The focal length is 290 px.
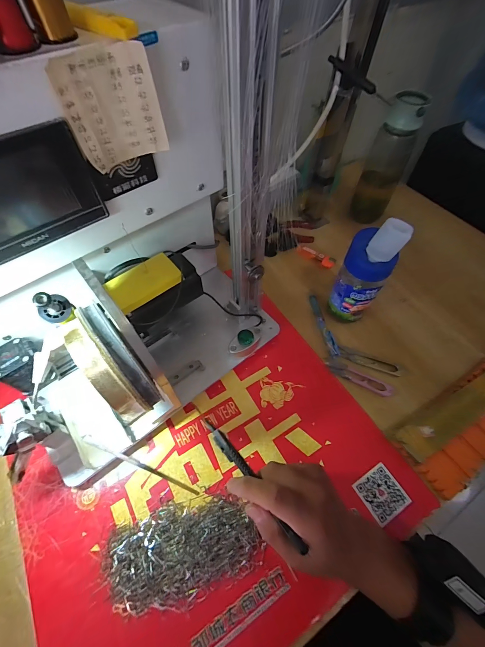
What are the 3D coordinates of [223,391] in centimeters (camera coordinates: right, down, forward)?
(-2.8, 10.0, 42.4)

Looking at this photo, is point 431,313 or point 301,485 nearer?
point 301,485

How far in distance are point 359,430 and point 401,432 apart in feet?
0.169

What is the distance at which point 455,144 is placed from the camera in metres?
0.775

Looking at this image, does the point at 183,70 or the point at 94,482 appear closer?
the point at 183,70

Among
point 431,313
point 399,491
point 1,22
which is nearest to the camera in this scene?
point 1,22

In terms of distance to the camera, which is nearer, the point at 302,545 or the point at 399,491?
the point at 302,545

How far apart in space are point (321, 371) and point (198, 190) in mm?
303

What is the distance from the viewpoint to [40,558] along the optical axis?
32.2 centimetres

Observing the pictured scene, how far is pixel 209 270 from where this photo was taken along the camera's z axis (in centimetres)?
51.6

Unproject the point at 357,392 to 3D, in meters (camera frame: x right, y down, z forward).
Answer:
(0.167, 0.100, 0.417)

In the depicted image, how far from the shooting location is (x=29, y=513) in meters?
0.343

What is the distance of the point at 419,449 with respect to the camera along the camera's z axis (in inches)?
14.34

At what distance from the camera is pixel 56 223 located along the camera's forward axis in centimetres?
25.9

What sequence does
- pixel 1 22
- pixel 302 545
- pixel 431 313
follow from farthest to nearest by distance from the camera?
1. pixel 431 313
2. pixel 302 545
3. pixel 1 22

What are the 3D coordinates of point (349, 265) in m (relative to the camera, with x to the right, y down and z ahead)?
(0.148, -0.081, 0.400)

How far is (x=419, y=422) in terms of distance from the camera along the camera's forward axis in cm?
39.2

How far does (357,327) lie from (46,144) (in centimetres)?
45.5

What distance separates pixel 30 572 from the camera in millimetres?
314

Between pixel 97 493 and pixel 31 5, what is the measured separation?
0.450m

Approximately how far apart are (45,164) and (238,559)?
42.3cm

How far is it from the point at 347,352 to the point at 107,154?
0.399m

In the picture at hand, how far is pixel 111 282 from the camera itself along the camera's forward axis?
35.3cm
